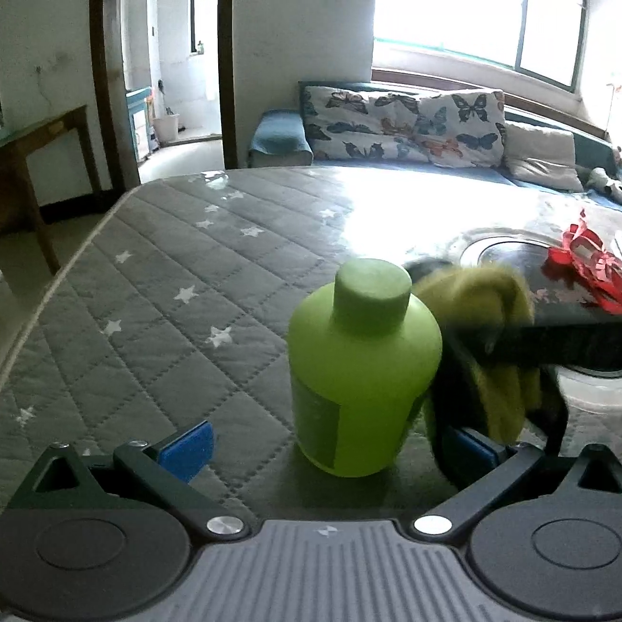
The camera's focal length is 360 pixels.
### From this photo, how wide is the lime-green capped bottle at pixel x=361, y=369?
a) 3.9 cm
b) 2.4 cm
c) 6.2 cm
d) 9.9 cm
c)

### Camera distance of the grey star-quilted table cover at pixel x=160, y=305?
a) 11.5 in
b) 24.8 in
a)

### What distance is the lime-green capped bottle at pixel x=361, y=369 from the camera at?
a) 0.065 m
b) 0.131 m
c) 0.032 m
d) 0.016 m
b)

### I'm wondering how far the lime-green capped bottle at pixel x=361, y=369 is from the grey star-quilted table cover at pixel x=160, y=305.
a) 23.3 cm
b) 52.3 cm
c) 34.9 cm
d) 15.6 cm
a)

